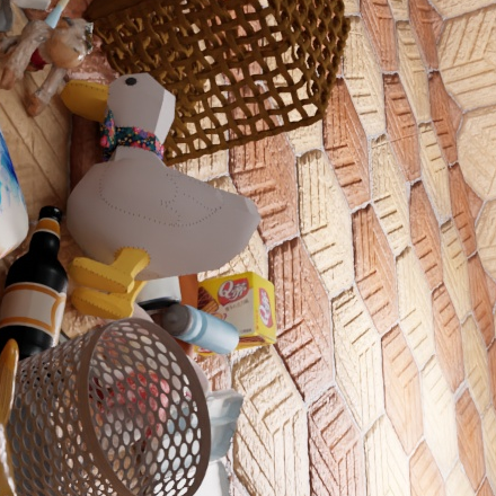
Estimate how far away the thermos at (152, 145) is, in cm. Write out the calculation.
Edge pixels: (107, 108), (152, 306)
Real size parallel to the image plane ≈ 23.1 cm
Size in the image = √((152 - 107)² + (306 - 108)²) = 203 px
Focal length ≈ 1030 px
Distance from the camera = focal length × real size / size in the image = 1030 × 23.1 / 203 = 117.2 cm
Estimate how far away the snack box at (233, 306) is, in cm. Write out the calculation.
Edge pixels: (197, 306), (276, 306)
Real size parallel to the image plane ≈ 9.8 cm
Size in the image = 276 - 197 = 79 px
Distance from the camera = focal length × real size / size in the image = 1030 × 9.8 / 79 = 127.8 cm
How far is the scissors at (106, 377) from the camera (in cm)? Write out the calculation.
Edge pixels: (99, 326), (140, 441)
Real size parallel to the image plane ≈ 12.9 cm
Size in the image = √((140 - 99)² + (441 - 326)²) = 122 px
Distance from the camera = focal length × real size / size in the image = 1030 × 12.9 / 122 = 108.9 cm
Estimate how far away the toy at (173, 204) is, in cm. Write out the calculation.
Edge pixels: (125, 74), (125, 316)
Real size parallel to the image plane ≈ 25.4 cm
Size in the image = 316 - 74 = 242 px
Distance from the camera = focal length × real size / size in the image = 1030 × 25.4 / 242 = 108.1 cm
